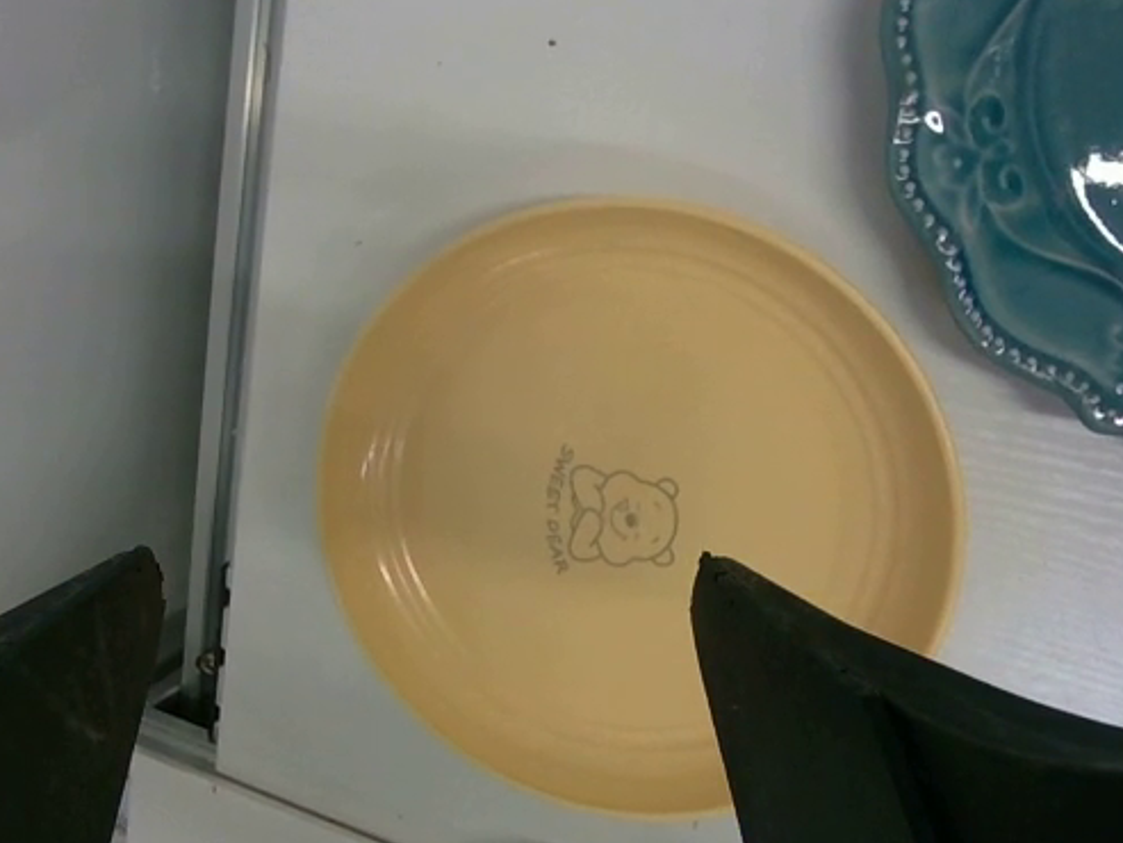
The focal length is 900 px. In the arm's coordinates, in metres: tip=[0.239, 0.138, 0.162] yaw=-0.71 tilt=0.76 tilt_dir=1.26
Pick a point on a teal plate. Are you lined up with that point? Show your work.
Teal plate: pixel (1037, 30)
Where the gripper would land, going straight down: (608, 441)
Gap right in the image ≈ 0.109 m
Gap up in the image ≈ 0.111 m
Image right, in the arm's axes = (cos(yaw), sin(yaw)) = (cos(-0.71), sin(-0.71)) = (0.758, -0.652)
Image up, in the arm's axes = (-sin(yaw), cos(yaw)) = (0.652, 0.758)
Move = gap right * image right + gap up * image up = 0.109 * (0.758, -0.652) + 0.111 * (0.652, 0.758) = (0.155, 0.013) m
New position = tip + move = (0.239, 0.138) + (0.155, 0.013) = (0.394, 0.151) m
Distance to move = sqrt(0.155^2 + 0.013^2) = 0.156 m
Lined up (within 0.02 m)? 0.156 >= 0.02, so no
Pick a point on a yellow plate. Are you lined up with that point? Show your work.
Yellow plate: pixel (616, 388)
Where the gripper would land, going straight down: (608, 441)
Gap right in the image ≈ 0.003 m
Gap up in the image ≈ 0.017 m
Image right, in the arm's axes = (cos(yaw), sin(yaw)) = (cos(-0.71), sin(-0.71)) = (0.758, -0.652)
Image up, in the arm's axes = (-sin(yaw), cos(yaw)) = (0.652, 0.758)
Move = gap right * image right + gap up * image up = 0.003 * (0.758, -0.652) + 0.017 * (0.652, 0.758) = (0.013, 0.011) m
New position = tip + move = (0.239, 0.138) + (0.013, 0.011) = (0.252, 0.149) m
Distance to move = sqrt(0.013^2 + 0.011^2) = 0.017 m
Lined up (within 0.02 m)? 0.017 < 0.02, so yes
